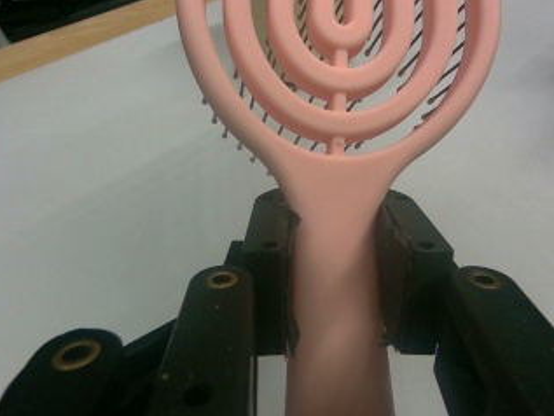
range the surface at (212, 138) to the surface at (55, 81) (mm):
154
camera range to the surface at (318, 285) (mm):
89
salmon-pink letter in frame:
false
